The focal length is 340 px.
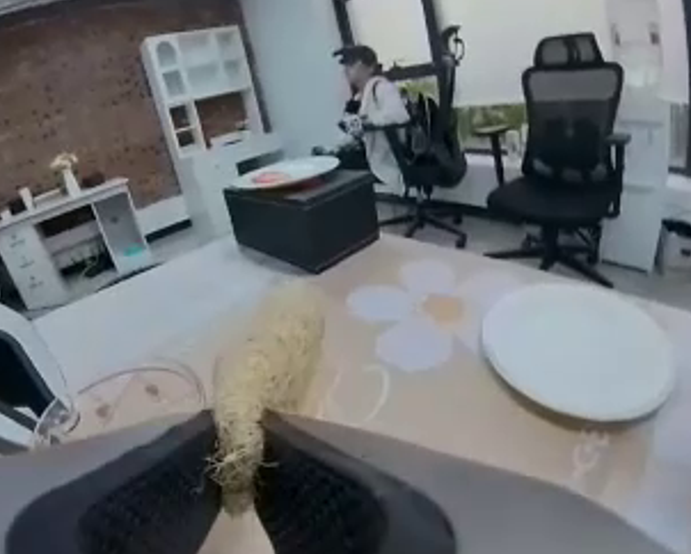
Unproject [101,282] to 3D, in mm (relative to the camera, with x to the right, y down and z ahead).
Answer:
(-1918, 80, 2304)

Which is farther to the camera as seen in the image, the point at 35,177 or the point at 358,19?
the point at 358,19

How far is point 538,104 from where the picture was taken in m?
1.60

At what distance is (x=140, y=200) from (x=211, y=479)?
328.9 centimetres

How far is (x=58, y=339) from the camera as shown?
0.34 metres

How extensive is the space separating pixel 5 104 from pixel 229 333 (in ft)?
10.31

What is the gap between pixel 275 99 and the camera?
3185 millimetres

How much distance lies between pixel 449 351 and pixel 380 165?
6.121 ft

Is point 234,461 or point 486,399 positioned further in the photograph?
point 486,399

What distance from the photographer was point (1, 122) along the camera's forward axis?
1.67 m

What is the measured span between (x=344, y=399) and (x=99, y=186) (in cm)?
282.0

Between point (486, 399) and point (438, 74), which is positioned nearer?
point (486, 399)

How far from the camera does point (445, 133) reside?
6.427 feet

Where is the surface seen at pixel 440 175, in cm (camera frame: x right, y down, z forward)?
(55.7, -56.6, 197.4)

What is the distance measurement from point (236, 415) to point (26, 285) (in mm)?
2967

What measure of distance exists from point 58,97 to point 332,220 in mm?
3076

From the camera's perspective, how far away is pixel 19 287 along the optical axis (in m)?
1.87

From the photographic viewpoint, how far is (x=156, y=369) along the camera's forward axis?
11.42 inches

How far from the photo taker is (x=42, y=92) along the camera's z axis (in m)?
1.84

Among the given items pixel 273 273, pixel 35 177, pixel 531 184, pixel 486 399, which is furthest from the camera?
pixel 35 177

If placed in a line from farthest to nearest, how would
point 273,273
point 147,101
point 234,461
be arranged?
1. point 147,101
2. point 273,273
3. point 234,461

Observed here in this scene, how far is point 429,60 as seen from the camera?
2.44 meters

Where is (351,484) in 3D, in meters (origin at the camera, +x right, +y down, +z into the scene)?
(0.003, 0.044, 0.071)
